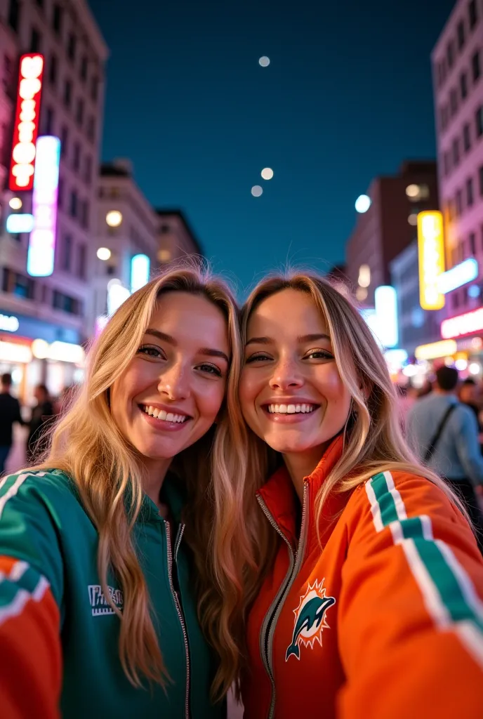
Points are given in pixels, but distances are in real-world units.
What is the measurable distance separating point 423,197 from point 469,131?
2756cm

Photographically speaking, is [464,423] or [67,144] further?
[67,144]

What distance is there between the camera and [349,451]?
2123 millimetres

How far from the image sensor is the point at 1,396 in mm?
8711

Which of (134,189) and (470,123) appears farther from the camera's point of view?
(134,189)

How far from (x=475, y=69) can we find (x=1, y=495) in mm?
33970

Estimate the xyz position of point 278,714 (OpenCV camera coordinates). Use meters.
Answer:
(0.14, 1.32, 1.69)

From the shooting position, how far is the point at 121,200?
144ft

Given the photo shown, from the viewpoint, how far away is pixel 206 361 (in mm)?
2219

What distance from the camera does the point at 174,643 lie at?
1.81 m

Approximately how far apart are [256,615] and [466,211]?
30.3 meters

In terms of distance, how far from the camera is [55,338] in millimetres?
23938

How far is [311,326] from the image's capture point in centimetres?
223

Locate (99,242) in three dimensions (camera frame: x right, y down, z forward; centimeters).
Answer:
(-1350, -1110, 4331)

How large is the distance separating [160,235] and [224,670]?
62360 millimetres

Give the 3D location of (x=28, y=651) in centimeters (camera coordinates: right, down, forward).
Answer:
(-54, 74, 116)

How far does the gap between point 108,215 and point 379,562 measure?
46.4m

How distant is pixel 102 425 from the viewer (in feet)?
6.89

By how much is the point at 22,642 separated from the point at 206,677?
1042 millimetres

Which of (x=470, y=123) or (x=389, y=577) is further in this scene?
(x=470, y=123)

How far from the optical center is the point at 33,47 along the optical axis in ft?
78.1

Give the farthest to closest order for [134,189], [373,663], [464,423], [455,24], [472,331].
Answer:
[134,189], [455,24], [472,331], [464,423], [373,663]

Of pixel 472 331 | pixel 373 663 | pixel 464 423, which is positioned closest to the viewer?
pixel 373 663
